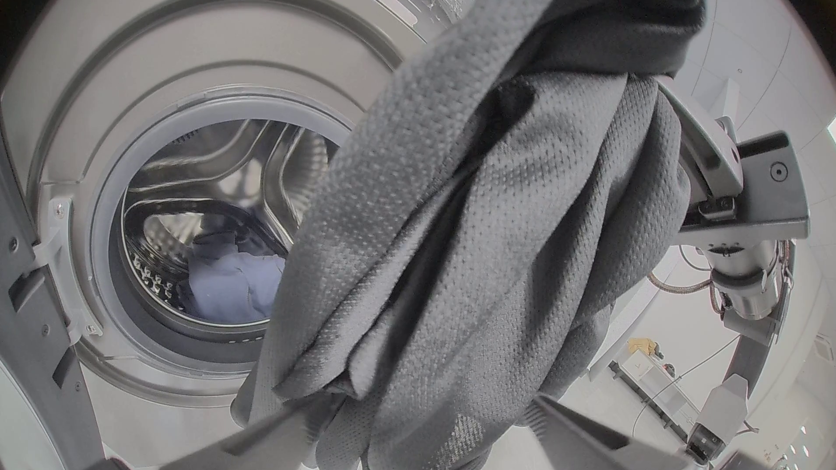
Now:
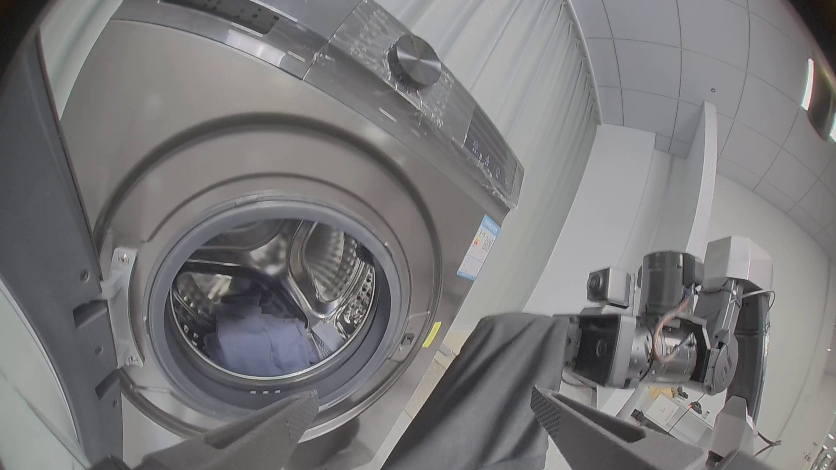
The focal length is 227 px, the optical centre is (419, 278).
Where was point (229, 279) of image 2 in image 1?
[200, 217]
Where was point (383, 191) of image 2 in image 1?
[378, 86]
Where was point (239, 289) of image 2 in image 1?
[212, 227]
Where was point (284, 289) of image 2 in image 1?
[262, 223]
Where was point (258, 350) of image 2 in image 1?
[235, 293]
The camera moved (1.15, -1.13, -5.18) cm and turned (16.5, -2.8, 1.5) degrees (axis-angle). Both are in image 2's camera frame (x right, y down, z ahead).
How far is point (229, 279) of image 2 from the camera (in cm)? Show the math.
In image 1: (200, 217)
Lens distortion: too large to triangulate
Depth ≈ 43.1 cm
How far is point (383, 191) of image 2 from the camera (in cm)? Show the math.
In image 1: (378, 86)
Lens distortion: too large to triangulate
Depth ≈ 24.4 cm
